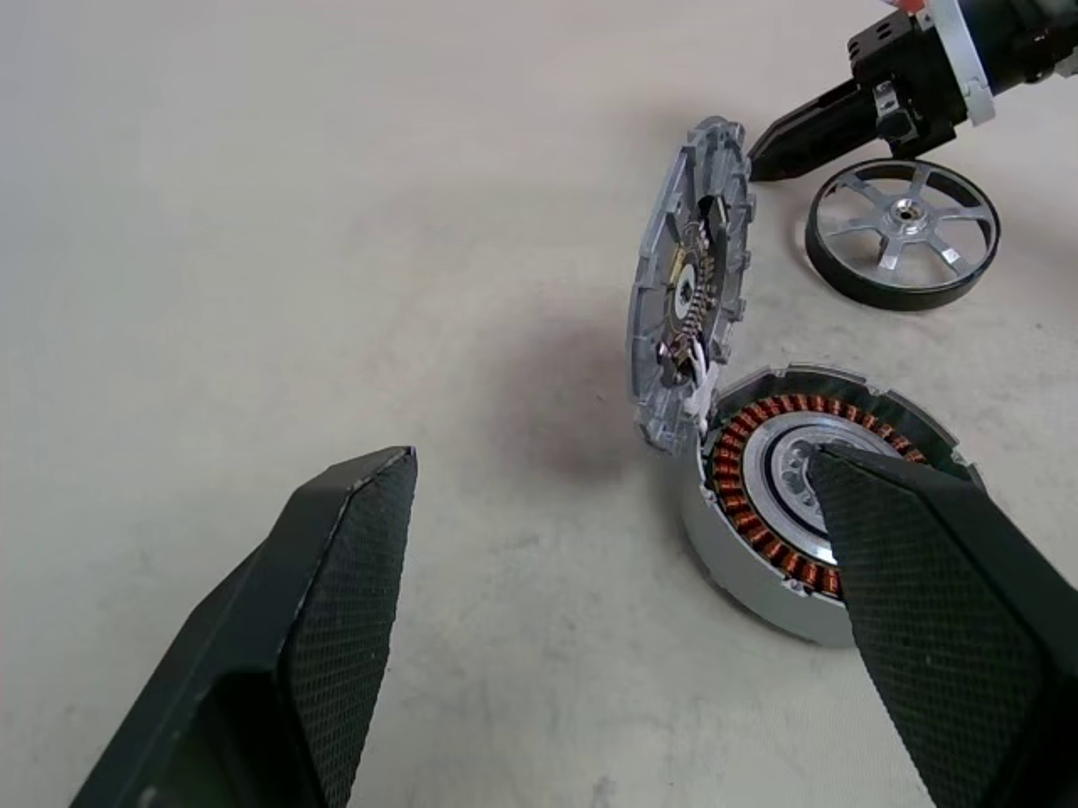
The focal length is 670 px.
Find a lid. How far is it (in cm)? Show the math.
Location: (686, 303)
Opposite edges: (659, 449), (722, 120)
Apparent size = √((722 − 659)² + (449 − 120)²) = 335 px
Physical size ≈ 7.6 cm
Distance from the camera = focal length × physical size ÷ apparent size = 670 × 7.6 ÷ 335 = 15.2 cm
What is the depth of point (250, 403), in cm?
21.7
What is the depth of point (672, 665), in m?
0.176
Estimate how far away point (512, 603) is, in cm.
18.3
